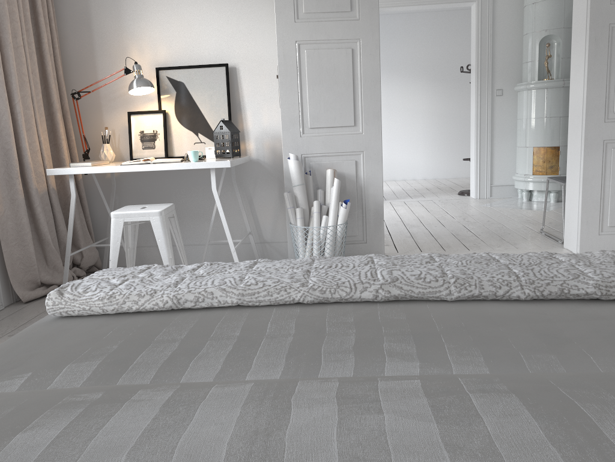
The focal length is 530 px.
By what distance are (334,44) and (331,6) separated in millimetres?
229

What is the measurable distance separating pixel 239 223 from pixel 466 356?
304 centimetres

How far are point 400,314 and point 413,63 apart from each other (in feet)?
28.5

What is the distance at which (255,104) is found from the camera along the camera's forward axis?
3.63 meters

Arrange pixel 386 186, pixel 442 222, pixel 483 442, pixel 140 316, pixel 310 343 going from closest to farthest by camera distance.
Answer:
1. pixel 483 442
2. pixel 310 343
3. pixel 140 316
4. pixel 442 222
5. pixel 386 186

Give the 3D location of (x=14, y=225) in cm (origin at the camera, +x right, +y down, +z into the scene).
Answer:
(-170, -2, 309)

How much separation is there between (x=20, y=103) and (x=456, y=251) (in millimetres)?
3009

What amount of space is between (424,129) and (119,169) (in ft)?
23.1

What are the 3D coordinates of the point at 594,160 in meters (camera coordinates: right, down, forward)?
(1.88, -0.44, 3.48)

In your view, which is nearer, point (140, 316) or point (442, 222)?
point (140, 316)

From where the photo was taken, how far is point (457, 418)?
1.81ft

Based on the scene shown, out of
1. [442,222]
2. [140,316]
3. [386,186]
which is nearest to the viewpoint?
[140,316]

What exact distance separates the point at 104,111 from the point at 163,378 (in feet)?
10.8

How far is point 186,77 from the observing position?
3.58 metres

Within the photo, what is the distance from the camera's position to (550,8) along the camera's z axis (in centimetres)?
569

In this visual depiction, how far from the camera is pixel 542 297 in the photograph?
1.07 meters

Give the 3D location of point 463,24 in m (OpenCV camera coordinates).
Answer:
(2.60, -3.41, 8.87)

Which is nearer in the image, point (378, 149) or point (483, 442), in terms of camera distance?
point (483, 442)

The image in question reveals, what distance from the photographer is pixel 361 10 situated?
3.40m

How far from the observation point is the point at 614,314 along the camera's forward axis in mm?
1003

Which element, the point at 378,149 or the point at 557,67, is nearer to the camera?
the point at 378,149

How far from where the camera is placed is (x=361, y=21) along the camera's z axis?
341cm

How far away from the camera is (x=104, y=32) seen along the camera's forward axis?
361 centimetres
